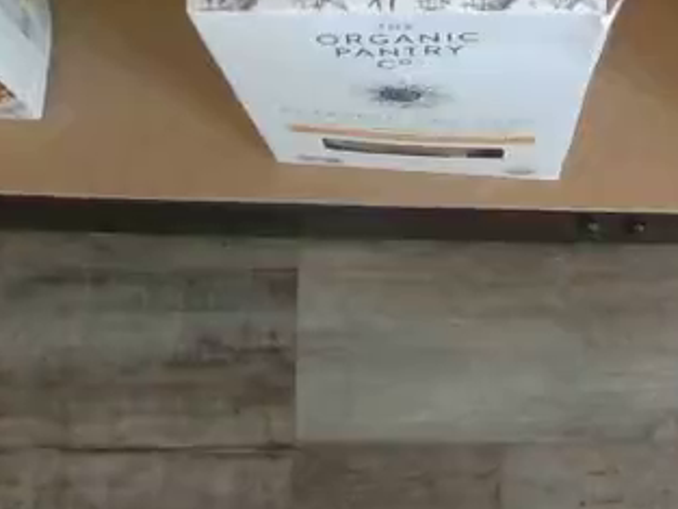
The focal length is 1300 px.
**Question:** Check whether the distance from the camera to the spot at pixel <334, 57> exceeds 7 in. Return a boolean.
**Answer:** True

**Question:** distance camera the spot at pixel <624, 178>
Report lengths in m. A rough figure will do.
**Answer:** The spot at pixel <624, 178> sits 0.55 m from the camera.

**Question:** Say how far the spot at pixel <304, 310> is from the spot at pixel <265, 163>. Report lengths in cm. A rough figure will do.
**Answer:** Between the spot at pixel <304, 310> and the spot at pixel <265, 163>, the distance is 9 cm.

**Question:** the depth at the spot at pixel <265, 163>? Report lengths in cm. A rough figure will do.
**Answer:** From the viewpoint of this photo, the spot at pixel <265, 163> is 56 cm away.

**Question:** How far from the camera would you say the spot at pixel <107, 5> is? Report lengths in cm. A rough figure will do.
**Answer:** The range from the camera to the spot at pixel <107, 5> is 58 cm.

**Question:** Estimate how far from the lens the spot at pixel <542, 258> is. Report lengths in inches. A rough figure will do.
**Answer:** In this image, the depth of the spot at pixel <542, 258> is roughly 24 in.

